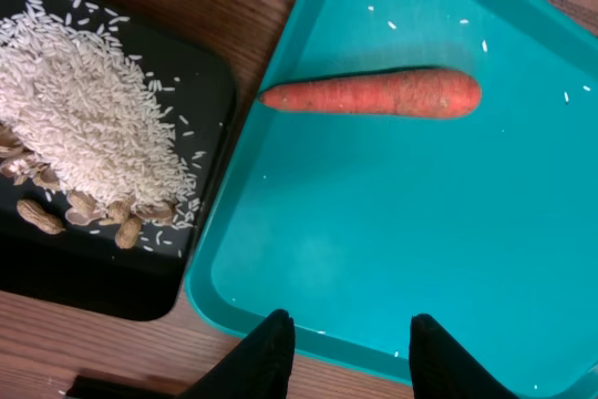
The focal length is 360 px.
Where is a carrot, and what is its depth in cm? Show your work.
Location: (374, 93)
Endpoints: (261, 93), (481, 93)
Apparent size = 481 - 261 = 220 px
Physical size ~ 12.6 cm
Distance from the camera = focal length * physical size / apparent size = 360 * 12.6 / 220 = 20.6 cm
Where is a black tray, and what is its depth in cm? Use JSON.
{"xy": [208, 100], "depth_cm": 21.8}
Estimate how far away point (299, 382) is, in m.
0.338
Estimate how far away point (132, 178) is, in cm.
22.3
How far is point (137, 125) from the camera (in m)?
0.216
